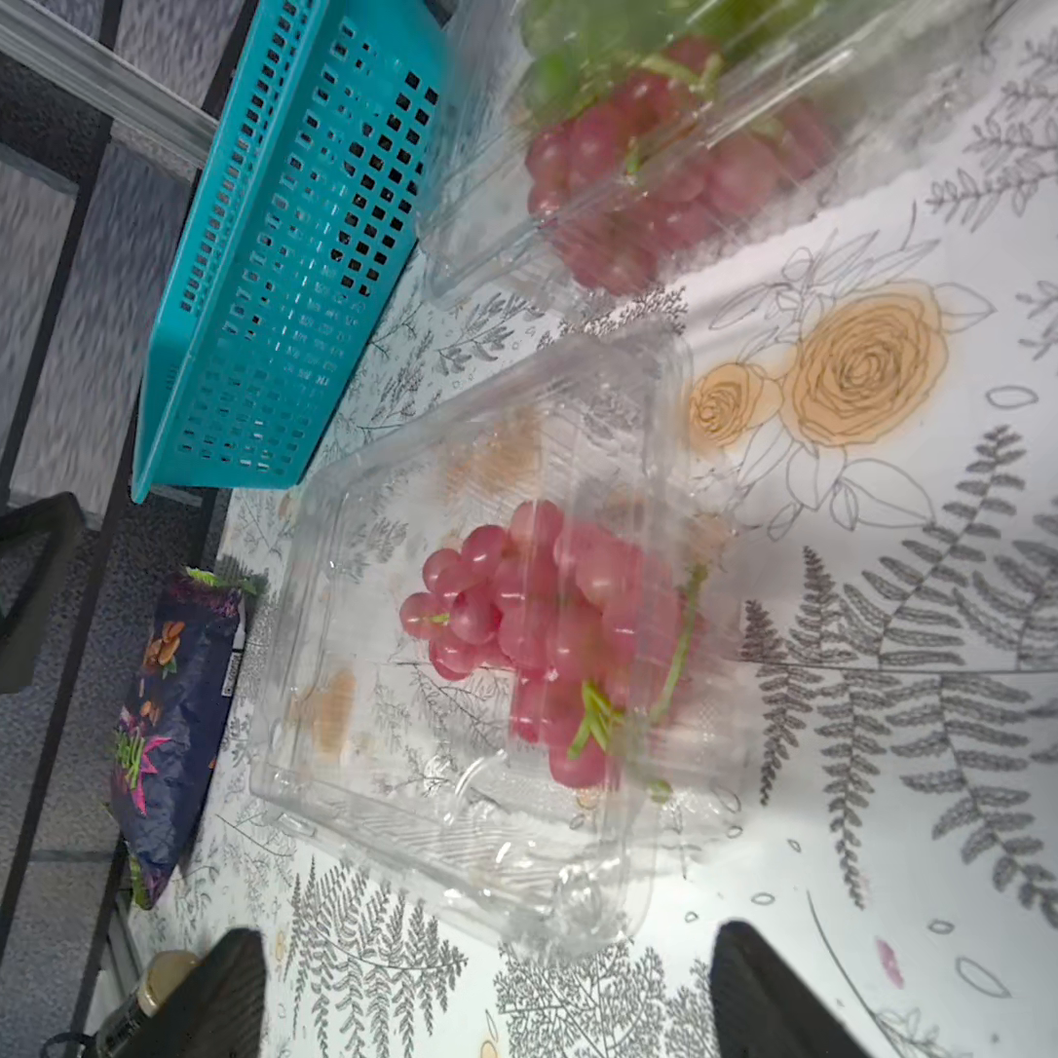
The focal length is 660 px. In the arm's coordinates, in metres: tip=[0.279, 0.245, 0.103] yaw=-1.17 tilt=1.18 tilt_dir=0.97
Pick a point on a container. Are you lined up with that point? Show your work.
Container: at (402, 769)
Spot straight below the gripper: (816, 947)
Gap right in the image ≈ -0.177 m
Gap up in the image ≈ 0.061 m
Image right, in the arm's axes = (cos(yaw), sin(yaw)) = (cos(-1.17), sin(-1.17)) = (0.390, -0.921)
Image up, in the arm's axes = (-sin(yaw), cos(yaw)) = (0.921, 0.390)
Move = gap right · image right + gap up · image up = -0.177 · (0.390, -0.921) + 0.061 · (0.921, 0.390) = (-0.013, 0.187) m
New position = tip + move = (0.279, 0.245) + (-0.013, 0.187) = (0.266, 0.432) m
Distance to move = √((-0.013)² + 0.187²) = 0.187 m
Lined up (within 0.02 m)? 0.187 ≥ 0.02, so no
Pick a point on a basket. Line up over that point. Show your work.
Basket: at (298, 229)
Spot straight below the gripper: (816, 947)
Gap right in the image ≈ -0.193 m
Gap up in the image ≈ 0.342 m
Image right, in the arm's axes = (cos(yaw), sin(yaw)) = (cos(-1.17), sin(-1.17)) = (0.390, -0.921)
Image up, in the arm's axes = (-sin(yaw), cos(yaw)) = (0.921, 0.390)
Move = gap right · image right + gap up · image up = -0.193 · (0.390, -0.921) + 0.342 · (0.921, 0.390) = (0.240, 0.311) m
New position = tip + move = (0.279, 0.245) + (0.240, 0.311) = (0.519, 0.556) m
Distance to move = √(0.240² + 0.311²) = 0.393 m
Already lined up (within 0.02 m)? 0.393 ≥ 0.02, so no
